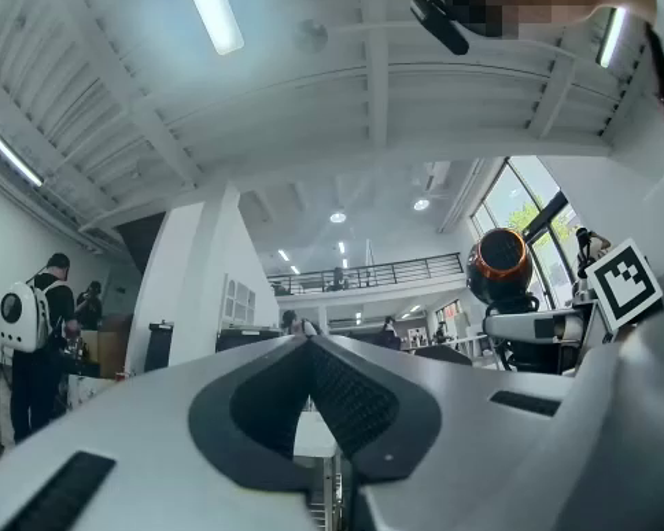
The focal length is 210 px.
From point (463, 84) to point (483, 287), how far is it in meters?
2.049

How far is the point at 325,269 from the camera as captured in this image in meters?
7.558

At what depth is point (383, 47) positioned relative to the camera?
85.1 centimetres

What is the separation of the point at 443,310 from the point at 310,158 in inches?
321.81

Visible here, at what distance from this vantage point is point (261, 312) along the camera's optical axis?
3.968 metres

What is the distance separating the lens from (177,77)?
907mm

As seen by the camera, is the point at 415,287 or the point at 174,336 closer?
the point at 174,336

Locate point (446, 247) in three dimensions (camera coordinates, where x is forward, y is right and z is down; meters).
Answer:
(7.260, 4.286, -0.575)

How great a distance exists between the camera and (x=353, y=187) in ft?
18.964

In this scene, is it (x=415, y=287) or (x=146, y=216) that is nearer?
(x=146, y=216)

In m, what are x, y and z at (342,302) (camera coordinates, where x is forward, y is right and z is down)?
(7.093, 0.353, 1.271)

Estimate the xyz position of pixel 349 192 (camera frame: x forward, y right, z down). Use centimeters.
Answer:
(595.8, 53.9, -218.2)

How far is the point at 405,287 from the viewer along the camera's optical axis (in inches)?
279.13

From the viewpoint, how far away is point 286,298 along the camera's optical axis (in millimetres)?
7033

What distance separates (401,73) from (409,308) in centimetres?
773.9

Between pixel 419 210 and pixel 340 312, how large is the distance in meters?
4.577

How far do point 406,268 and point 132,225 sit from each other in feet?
24.597

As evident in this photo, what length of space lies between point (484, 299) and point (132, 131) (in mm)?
2603

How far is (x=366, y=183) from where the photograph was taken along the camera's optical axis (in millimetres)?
5650

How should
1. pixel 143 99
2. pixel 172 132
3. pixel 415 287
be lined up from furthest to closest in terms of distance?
pixel 415 287 > pixel 172 132 > pixel 143 99

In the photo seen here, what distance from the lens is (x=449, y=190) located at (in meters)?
5.908

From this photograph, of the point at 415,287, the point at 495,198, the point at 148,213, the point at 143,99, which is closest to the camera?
the point at 143,99

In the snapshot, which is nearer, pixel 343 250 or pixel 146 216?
pixel 146 216
